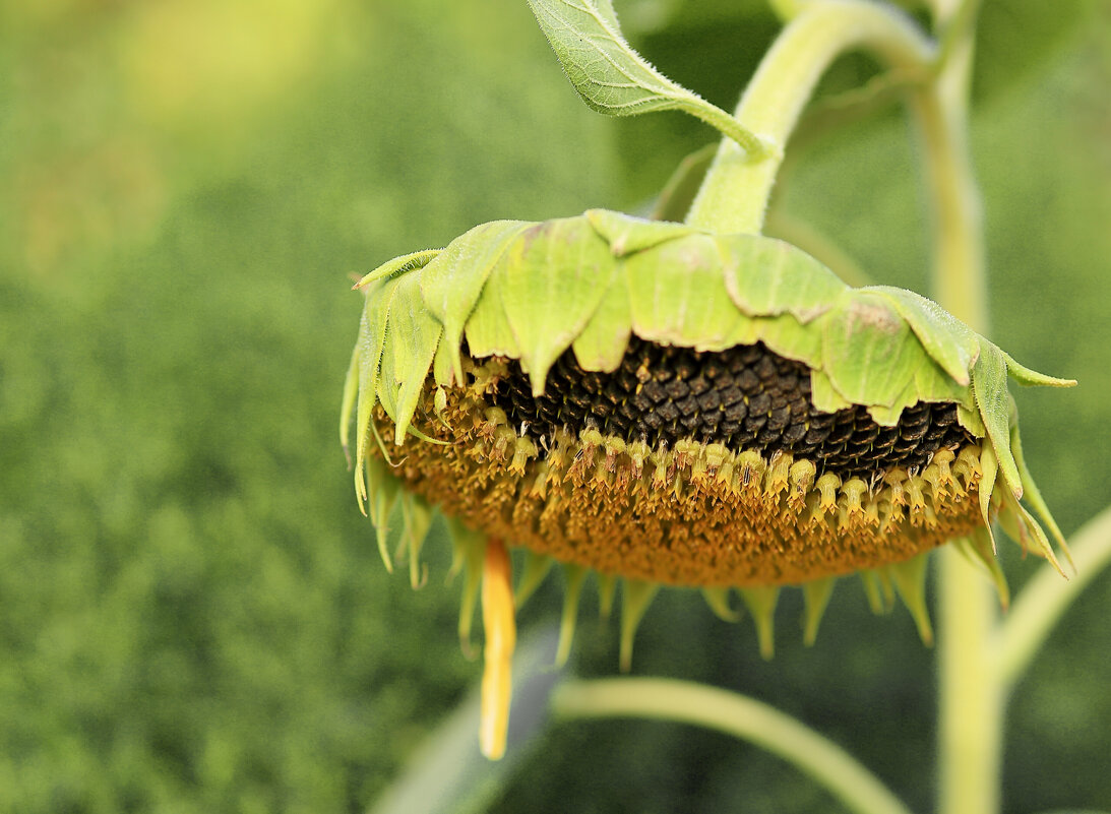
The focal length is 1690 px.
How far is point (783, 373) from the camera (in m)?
0.349
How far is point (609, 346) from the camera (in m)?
0.343
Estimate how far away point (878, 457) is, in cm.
36.5
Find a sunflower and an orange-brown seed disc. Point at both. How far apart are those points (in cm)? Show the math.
Sunflower: pixel (674, 421), depth ~ 36.2 cm
Orange-brown seed disc: pixel (677, 502), depth ~ 37.9 cm
Offset in the image plane ~ 1.8 cm
Depth offset = 37.9 - 36.2 = 1.7 cm
Total distance = sqrt(offset in the image plane**2 + depth offset**2) = sqrt(1.8**2 + 1.7**2) = 2.5 cm
